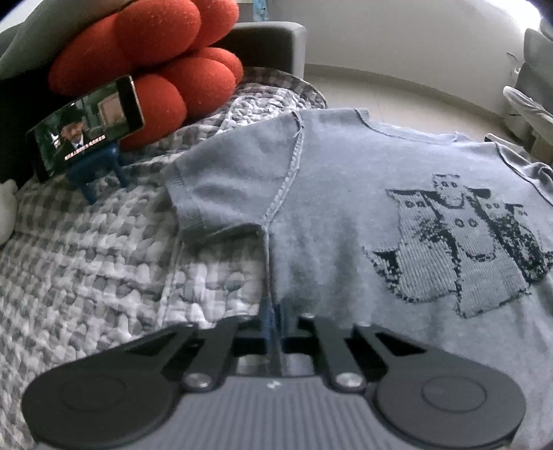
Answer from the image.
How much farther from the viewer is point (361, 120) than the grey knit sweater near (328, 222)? about 112 mm
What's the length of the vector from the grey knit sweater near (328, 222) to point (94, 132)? about 289 mm
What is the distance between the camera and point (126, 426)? about 39 mm
